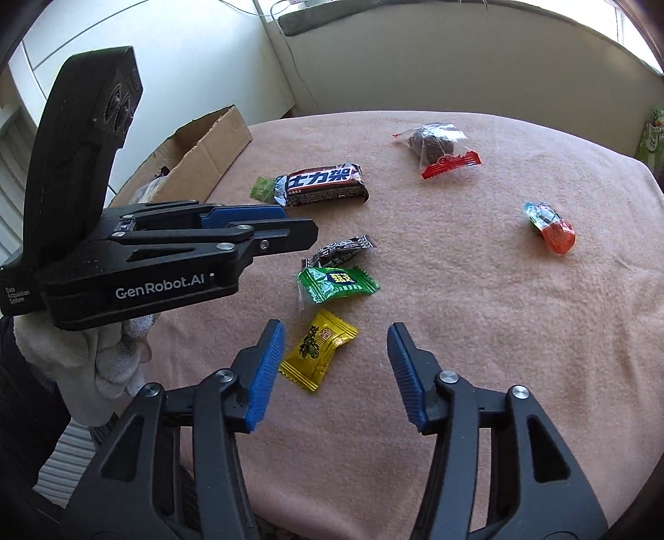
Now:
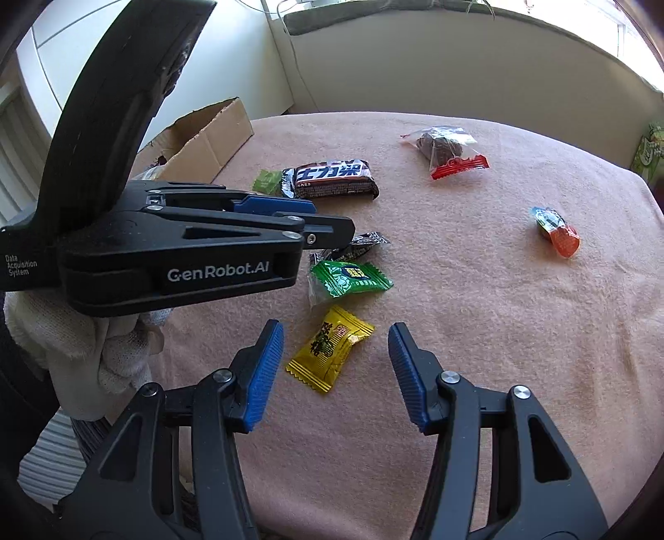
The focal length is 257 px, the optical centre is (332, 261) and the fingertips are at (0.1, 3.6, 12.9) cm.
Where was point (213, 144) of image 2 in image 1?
[212, 153]
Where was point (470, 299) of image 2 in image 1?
[456, 301]
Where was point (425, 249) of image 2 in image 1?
[413, 251]
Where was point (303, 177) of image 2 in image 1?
[294, 184]
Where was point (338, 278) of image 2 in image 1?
[322, 284]
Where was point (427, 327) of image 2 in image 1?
[412, 330]
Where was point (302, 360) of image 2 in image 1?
[292, 361]
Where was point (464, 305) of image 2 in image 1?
[449, 307]
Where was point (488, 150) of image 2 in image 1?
[482, 145]
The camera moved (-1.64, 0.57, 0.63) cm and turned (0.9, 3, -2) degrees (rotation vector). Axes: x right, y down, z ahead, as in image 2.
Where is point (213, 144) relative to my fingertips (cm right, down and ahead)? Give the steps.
In image 1: (212, 153)
Lens distortion: noticeable, but triangulation still works here
With the camera's turn undone = (212, 153) rotated by (-0.9, -3, 2) degrees = (200, 151)
Shift in x = 200 - 213 = -13 px
Pixels from centre = 200 - 332 = -132 px
Depth = (focal length · move right - pixels from centre · move ahead) / shift = (257 · (-1.64) - (-132) · 0.63) / (-13) = (-421.48 - (-83.16)) / (-13) = -338.32 / (-13) = 26.0 cm
Right of the camera ≈ -14.2 cm
Down from the camera ≈ -14.1 cm
Offset = (right, down, depth) - fingertips = (-14.2, -14.1, 26.0) - (0.1, 3.6, 12.9) = (-14.3, -17.7, 13.1) cm
Between the fingers? no
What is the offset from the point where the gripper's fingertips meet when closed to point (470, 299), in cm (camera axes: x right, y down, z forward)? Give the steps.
In image 1: (456, 301)
Lens distortion: too large to triangulate
Estimated depth ≈ 13.3 cm
Right of the camera ≈ 8.0 cm
Down from the camera ≈ 2.2 cm
Offset = (right, down, depth) - fingertips = (8.0, 2.2, 13.3) - (0.1, 3.6, 12.9) = (7.9, -1.4, 0.4) cm
Between the fingers? no
